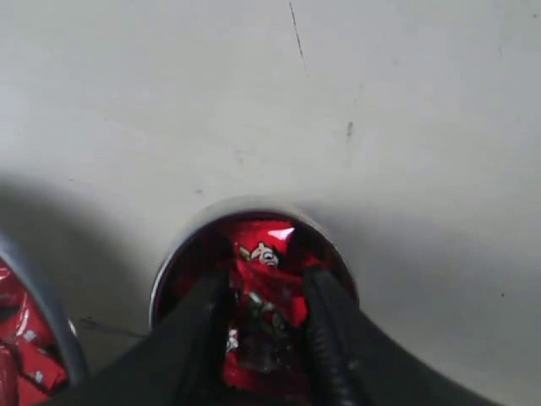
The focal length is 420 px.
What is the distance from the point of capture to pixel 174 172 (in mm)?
204

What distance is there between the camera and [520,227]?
21.9cm

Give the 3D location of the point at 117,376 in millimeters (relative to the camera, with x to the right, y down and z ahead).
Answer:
(-24, 30, 66)

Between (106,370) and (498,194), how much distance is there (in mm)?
210

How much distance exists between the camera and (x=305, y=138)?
0.210 metres

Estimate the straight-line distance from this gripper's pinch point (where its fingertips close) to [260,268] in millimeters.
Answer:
18

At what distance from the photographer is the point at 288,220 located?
136 millimetres

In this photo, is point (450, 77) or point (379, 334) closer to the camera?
point (379, 334)

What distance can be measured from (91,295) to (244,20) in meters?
0.153

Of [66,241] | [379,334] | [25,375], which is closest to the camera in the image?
[379,334]

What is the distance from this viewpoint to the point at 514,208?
21.9cm

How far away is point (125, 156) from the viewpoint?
203 millimetres

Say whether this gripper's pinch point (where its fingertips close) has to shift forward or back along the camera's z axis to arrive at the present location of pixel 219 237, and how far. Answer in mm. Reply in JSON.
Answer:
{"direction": "forward", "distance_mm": 22}

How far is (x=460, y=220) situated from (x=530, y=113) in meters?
0.068

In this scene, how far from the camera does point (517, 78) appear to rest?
220 mm

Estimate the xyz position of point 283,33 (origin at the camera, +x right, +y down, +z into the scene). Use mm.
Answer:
(7, -76, 210)

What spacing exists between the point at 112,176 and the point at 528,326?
0.226 metres

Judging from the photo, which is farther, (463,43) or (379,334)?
(463,43)

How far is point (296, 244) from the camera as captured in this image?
14.3 cm

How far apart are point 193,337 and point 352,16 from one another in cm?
18.5

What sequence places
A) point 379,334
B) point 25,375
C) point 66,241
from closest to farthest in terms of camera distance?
point 379,334
point 25,375
point 66,241

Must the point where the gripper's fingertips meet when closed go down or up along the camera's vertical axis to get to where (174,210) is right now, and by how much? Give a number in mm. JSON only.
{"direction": "up", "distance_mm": 20}

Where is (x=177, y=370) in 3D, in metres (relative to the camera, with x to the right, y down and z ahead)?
(-0.015, 0.030, 0.068)

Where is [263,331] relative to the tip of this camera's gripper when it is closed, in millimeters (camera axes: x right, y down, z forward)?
(-1, 11, 1)

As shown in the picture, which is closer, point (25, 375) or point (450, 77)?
point (25, 375)

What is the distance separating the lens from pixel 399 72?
21.5 centimetres

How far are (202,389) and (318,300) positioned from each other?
1.26 inches
